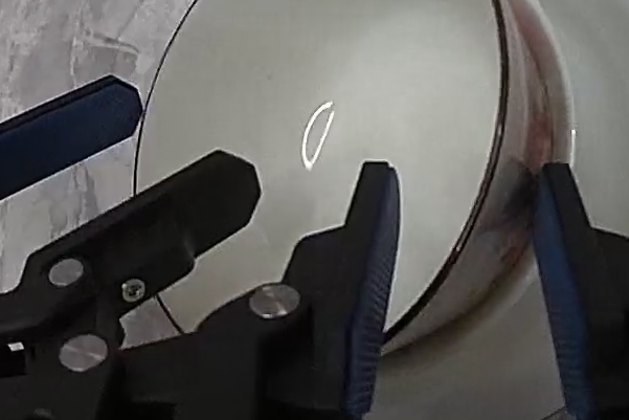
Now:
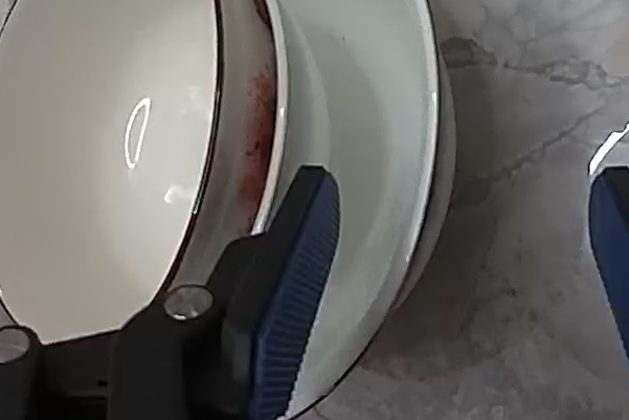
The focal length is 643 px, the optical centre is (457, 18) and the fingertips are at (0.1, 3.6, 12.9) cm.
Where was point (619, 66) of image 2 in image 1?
out of view
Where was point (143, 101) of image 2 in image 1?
[327, 104]
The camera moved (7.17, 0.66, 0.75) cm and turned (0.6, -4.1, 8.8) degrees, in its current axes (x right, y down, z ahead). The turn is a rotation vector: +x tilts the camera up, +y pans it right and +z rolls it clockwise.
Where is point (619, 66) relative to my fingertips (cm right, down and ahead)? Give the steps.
Same point in image 1: out of view, so can't triangulate
Depth ≈ 16.8 cm
Right of the camera = (x - centre x) × depth / focal length = (619 - 457) × 16.8 / 643 = 4.2 cm
Down from the camera = (y - centre y) × depth / focal length = (66 - 18) × 16.8 / 643 = 1.3 cm
From the fingertips = (right, down, depth) - fingertips = (4.2, 1.3, 16.8) - (0.1, 3.6, 12.9) = (4.1, -2.3, 3.9) cm
Between the fingers? no
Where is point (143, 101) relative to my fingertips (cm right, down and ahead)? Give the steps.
Same point in image 1: (327, 104)
Lens distortion: too large to triangulate
Depth ≈ 16.7 cm
Right of the camera ≈ -9.0 cm
Down from the camera ≈ 2.4 cm
From the fingertips = (right, down, depth) - fingertips = (-9.0, 2.4, 16.7) - (0.1, 3.6, 12.9) = (-9.1, -1.2, 3.8) cm
Between the fingers? no
